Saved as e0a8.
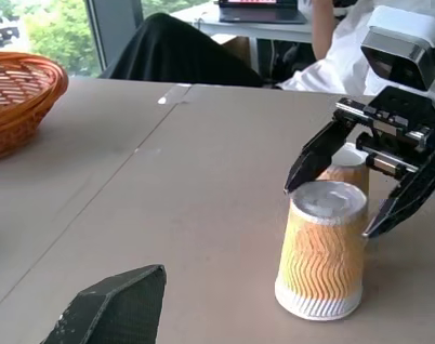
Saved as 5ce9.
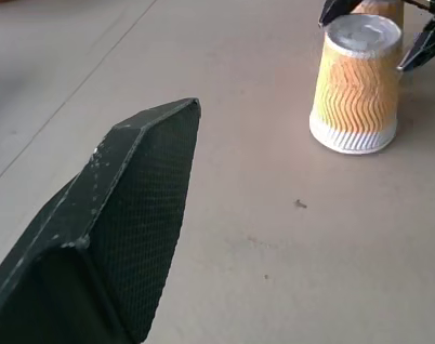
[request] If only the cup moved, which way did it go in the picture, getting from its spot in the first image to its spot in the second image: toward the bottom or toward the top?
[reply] toward the top
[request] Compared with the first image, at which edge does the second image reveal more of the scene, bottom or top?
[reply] bottom
